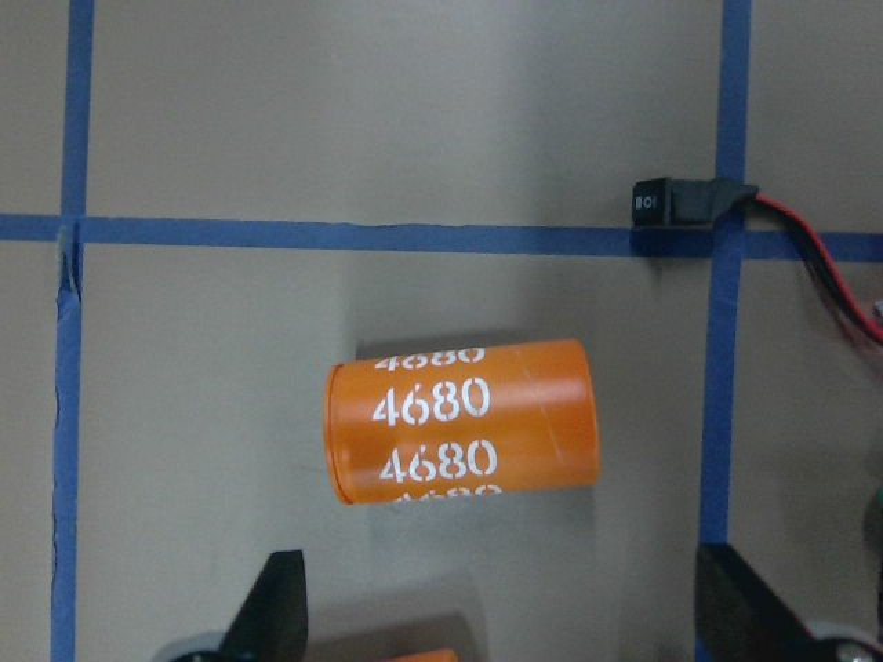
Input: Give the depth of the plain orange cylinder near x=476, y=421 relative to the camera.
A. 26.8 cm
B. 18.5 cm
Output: B
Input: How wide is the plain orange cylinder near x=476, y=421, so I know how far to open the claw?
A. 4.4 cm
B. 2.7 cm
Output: A
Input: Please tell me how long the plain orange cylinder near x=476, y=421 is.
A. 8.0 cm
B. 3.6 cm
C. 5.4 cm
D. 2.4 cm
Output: A
